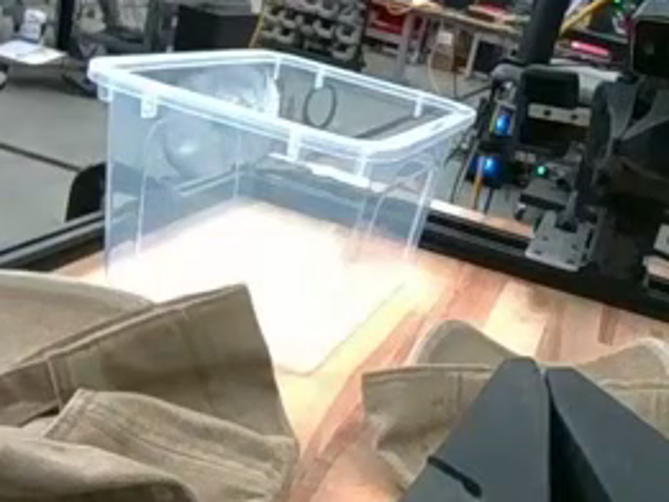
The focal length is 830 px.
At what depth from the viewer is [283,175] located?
1.538ft

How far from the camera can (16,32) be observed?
12.598ft

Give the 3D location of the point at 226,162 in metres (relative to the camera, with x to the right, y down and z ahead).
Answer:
(-0.056, -0.048, 0.470)

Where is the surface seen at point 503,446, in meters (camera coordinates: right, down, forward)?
(0.016, 0.019, 0.078)

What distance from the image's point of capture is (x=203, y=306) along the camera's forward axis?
1.269 feet

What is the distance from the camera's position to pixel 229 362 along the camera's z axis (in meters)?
0.385

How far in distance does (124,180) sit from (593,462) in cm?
43.1

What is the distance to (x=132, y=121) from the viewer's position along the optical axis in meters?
0.465

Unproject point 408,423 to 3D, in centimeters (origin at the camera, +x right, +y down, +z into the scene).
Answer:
(3.6, 8.1, 38.9)

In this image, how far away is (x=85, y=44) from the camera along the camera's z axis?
3863mm

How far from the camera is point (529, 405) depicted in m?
0.088

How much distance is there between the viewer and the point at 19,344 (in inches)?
15.35

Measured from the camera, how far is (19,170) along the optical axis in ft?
8.527
